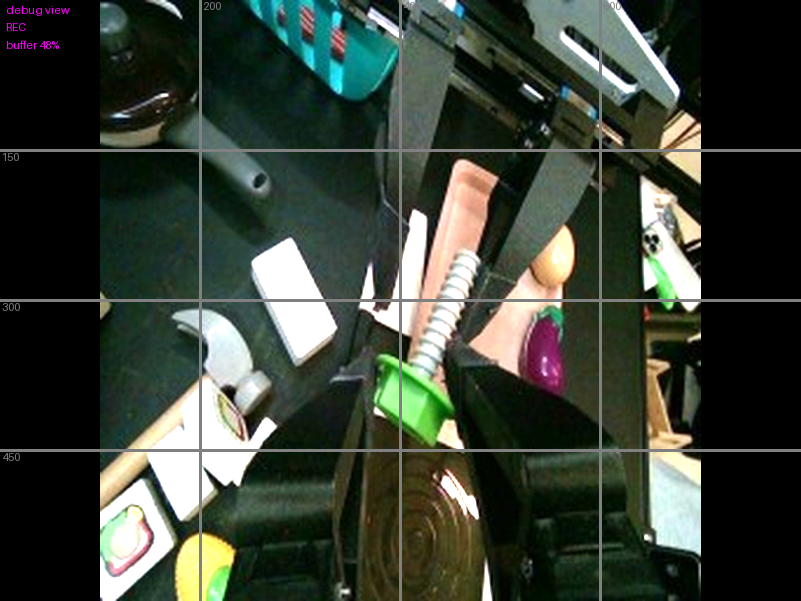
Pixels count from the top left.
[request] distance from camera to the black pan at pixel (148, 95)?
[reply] Around 28.7 cm.
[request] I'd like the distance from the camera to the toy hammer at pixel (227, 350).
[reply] It's 26.2 cm away.
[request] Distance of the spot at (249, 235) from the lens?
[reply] Roughly 32.3 cm.
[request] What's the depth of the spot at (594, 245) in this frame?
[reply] It's 46.9 cm away.
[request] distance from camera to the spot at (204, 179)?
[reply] Maybe 32.5 cm.
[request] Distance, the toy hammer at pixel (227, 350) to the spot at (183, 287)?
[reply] It's about 6.9 cm.
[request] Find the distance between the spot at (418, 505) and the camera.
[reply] Roughly 28.8 cm from the viewpoint.
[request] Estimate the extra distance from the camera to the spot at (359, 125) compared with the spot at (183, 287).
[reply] 11.0 cm farther.
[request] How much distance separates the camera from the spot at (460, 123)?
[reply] Looks like 45.2 cm.
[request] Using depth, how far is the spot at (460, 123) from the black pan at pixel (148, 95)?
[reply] ~32.1 cm
